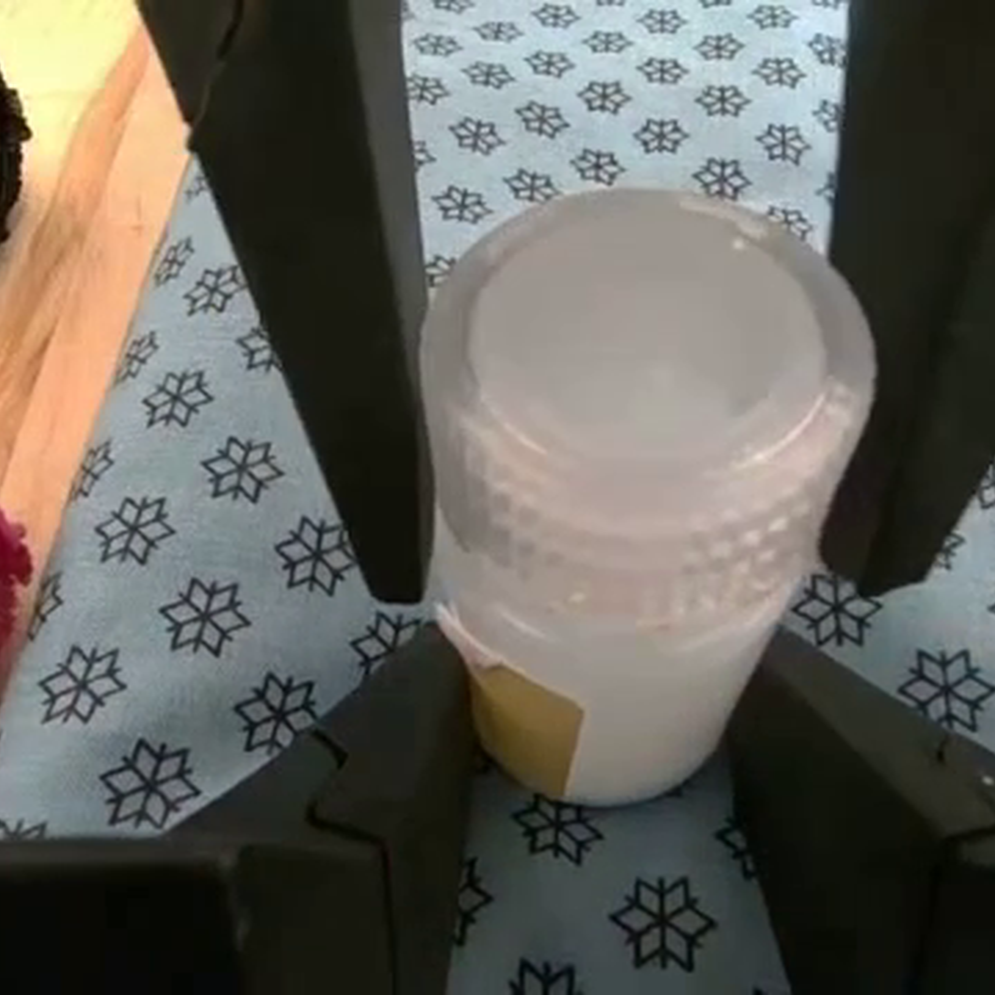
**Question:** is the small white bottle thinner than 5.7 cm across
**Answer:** yes

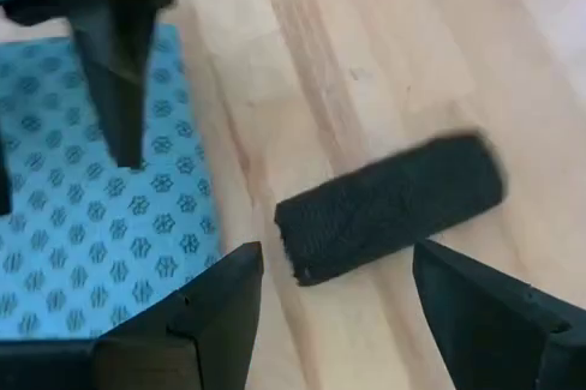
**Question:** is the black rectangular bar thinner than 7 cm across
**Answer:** yes

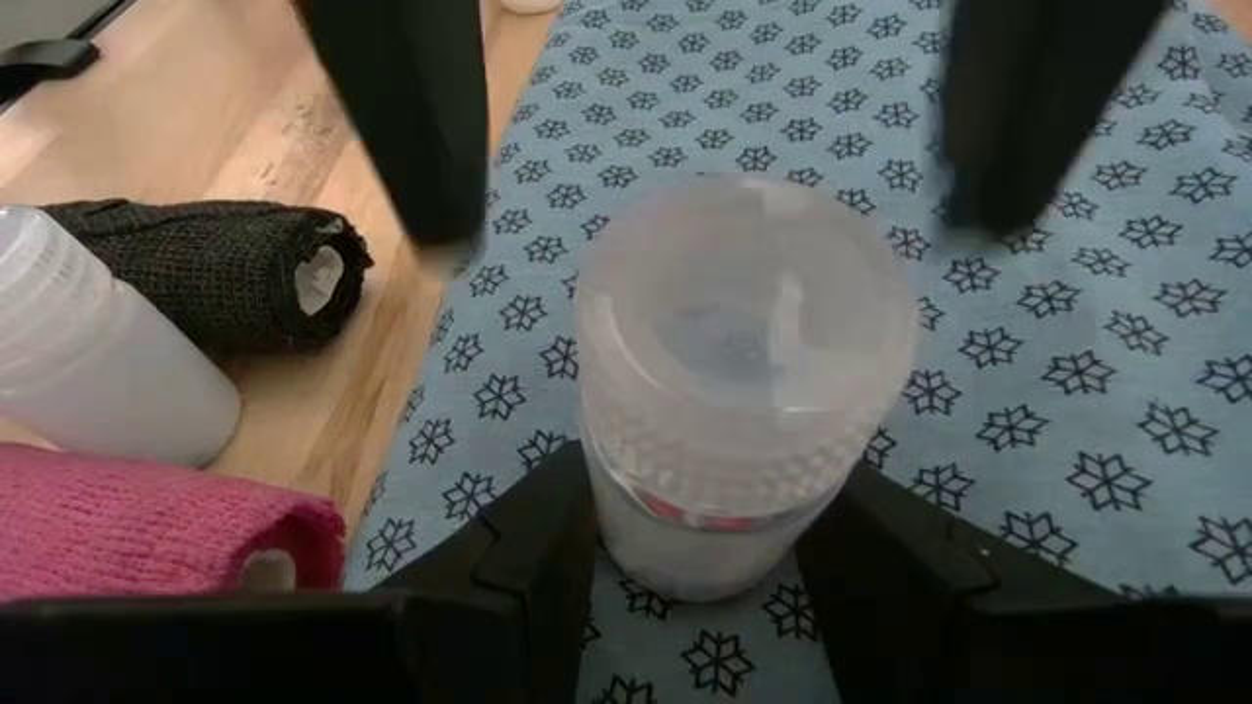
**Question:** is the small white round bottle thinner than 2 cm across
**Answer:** no

